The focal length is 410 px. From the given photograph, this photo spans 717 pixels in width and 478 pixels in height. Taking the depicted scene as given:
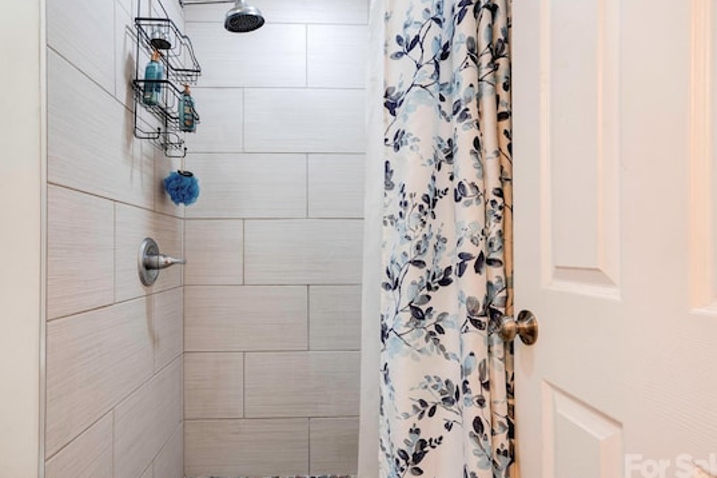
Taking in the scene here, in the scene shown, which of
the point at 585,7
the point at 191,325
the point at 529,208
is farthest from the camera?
the point at 191,325

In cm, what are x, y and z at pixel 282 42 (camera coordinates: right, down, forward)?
(-32, -83, 171)

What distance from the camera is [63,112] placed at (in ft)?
2.65

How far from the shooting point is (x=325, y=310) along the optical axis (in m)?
1.69

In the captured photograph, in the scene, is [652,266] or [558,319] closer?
[652,266]

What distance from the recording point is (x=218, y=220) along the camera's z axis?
1.66 m

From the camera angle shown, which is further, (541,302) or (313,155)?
(313,155)

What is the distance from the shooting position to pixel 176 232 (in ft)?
5.14

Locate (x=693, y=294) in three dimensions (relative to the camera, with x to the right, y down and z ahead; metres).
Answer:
(0.38, 0.06, 0.48)

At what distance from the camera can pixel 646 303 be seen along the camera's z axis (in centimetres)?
54

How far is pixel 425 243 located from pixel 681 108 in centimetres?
50

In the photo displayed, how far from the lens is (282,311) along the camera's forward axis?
66.0 inches

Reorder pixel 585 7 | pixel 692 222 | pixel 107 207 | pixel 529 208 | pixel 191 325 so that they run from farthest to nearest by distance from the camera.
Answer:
pixel 191 325 → pixel 107 207 → pixel 529 208 → pixel 585 7 → pixel 692 222

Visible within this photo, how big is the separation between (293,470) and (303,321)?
624 millimetres

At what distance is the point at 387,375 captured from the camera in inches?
36.7

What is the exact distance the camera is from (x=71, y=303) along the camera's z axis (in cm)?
83

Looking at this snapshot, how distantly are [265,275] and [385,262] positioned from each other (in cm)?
85

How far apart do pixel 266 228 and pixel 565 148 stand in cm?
122

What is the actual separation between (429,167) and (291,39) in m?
1.13

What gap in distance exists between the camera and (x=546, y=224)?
76 cm

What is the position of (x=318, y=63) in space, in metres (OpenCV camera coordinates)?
(-0.17, -0.74, 1.72)

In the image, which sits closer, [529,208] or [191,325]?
[529,208]

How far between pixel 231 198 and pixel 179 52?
582 millimetres
